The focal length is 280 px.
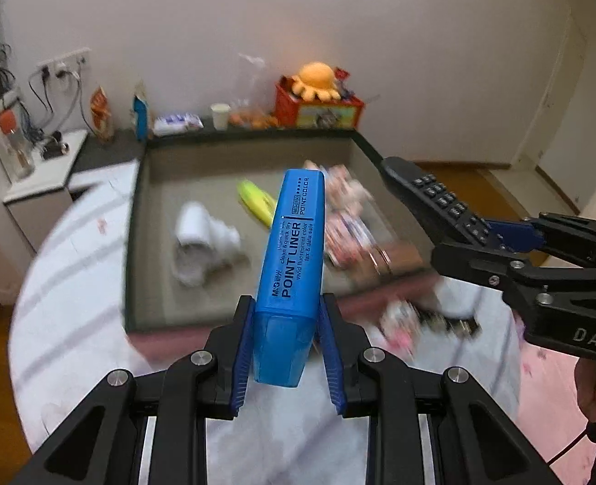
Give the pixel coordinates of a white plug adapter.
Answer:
(199, 245)

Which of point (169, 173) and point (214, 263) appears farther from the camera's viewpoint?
point (169, 173)

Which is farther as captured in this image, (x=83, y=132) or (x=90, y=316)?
(x=83, y=132)

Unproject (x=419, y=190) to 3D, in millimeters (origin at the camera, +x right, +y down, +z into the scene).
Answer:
(65, -27, 139)

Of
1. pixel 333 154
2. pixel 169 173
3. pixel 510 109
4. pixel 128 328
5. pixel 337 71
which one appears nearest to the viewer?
pixel 128 328

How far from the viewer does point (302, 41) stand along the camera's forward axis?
0.948 metres

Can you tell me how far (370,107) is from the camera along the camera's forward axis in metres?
1.319

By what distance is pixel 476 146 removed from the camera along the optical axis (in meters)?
1.887

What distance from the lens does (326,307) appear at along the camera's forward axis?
10.8 centimetres

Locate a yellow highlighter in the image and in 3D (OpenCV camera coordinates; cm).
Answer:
(256,199), at (-4.4, -4.5, 29.2)

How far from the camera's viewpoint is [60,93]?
683mm

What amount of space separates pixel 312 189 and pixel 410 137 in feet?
5.616

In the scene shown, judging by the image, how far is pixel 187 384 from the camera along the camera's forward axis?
0.065 meters

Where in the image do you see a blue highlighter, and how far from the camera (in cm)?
[292, 259], 11.9 cm

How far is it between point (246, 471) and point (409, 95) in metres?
1.658

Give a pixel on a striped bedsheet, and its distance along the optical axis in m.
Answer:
[75, 273], 0.213 m

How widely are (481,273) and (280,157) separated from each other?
0.296m

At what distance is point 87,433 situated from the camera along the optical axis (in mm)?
43

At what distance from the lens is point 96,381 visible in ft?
0.521

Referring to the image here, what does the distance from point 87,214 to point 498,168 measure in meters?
3.112

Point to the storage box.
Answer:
(363, 144)

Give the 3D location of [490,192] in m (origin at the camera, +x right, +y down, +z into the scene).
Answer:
(1.594, -0.394, 1.913)
